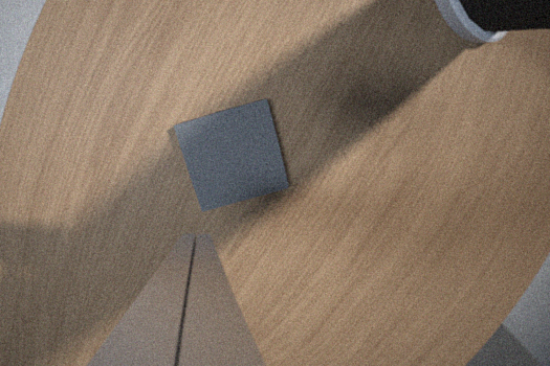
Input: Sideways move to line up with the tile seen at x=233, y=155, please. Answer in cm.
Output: 1.8 cm right
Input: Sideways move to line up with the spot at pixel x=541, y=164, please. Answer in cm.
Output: 36.9 cm right
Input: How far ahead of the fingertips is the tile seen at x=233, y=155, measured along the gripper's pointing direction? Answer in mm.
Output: 91 mm
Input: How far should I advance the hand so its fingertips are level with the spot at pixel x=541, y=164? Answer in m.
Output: 0.103 m
